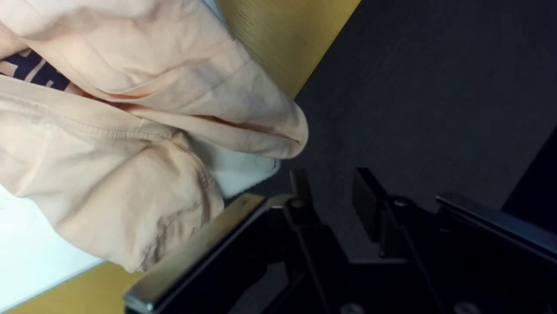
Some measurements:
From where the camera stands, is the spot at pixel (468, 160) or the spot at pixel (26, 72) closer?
the spot at pixel (26, 72)

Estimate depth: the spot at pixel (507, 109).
~1.35 m

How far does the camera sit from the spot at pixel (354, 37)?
~1.17 m

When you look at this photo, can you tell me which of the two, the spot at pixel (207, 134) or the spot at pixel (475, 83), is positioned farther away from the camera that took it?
the spot at pixel (475, 83)

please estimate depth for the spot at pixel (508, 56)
~1.31 m

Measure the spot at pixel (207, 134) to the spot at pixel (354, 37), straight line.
~1.06 m

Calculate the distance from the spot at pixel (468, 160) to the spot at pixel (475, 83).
~0.32 m

